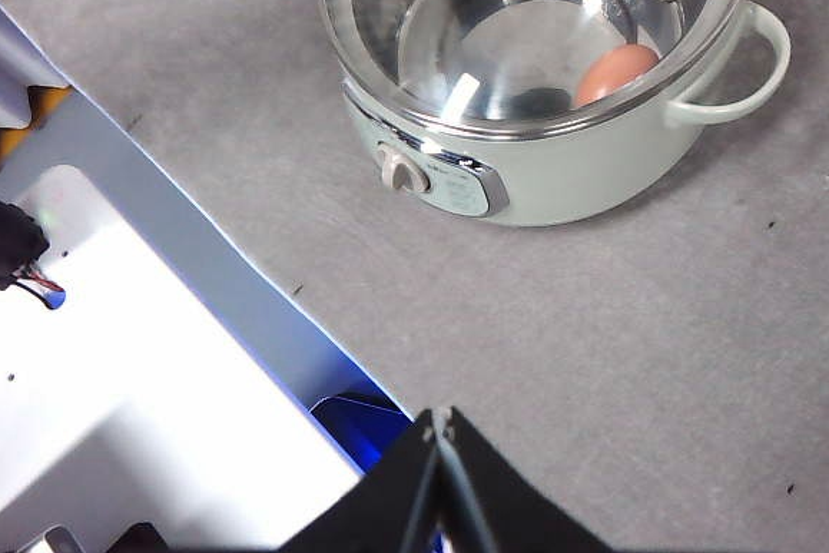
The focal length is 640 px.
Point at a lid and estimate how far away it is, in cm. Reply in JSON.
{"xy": [484, 47], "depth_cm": 46.4}
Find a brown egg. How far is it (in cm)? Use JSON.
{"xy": [624, 62], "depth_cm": 38.4}
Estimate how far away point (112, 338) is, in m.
0.478
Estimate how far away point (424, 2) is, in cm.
45.2
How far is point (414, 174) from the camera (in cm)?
36.1
